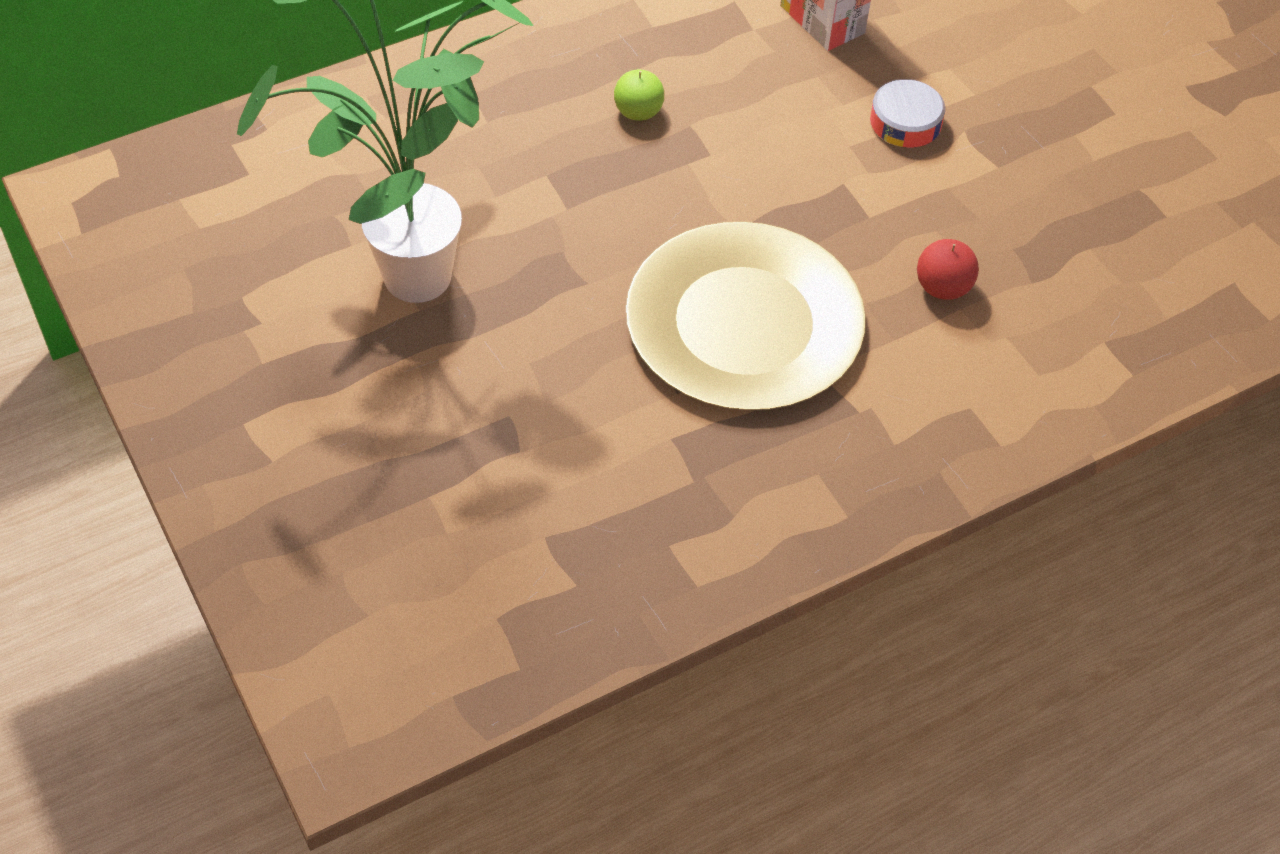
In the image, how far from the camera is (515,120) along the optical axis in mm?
2112

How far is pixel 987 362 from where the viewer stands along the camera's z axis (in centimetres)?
192.8

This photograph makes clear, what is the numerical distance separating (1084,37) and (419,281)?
909mm

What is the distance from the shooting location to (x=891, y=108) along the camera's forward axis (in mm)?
2094

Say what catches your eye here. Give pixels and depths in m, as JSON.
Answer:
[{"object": "can", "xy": [907, 113], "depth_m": 2.090}]

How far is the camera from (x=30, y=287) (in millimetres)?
2578

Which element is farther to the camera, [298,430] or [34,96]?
[34,96]

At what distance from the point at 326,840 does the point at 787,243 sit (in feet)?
2.699

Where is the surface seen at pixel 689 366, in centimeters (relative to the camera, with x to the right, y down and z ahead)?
(5.2, -6.4, 190.0)

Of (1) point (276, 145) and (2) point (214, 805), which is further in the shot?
(2) point (214, 805)

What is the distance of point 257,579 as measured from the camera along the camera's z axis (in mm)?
1746

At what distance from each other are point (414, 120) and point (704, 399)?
0.410 m

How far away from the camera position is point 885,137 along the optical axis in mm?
2101

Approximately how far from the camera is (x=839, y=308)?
1948 mm

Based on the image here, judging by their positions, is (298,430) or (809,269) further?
(809,269)

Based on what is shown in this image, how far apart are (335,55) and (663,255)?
2.598ft

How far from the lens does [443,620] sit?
172.6 centimetres

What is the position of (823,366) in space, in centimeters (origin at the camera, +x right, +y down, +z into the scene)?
(19.5, -6.4, 190.1)
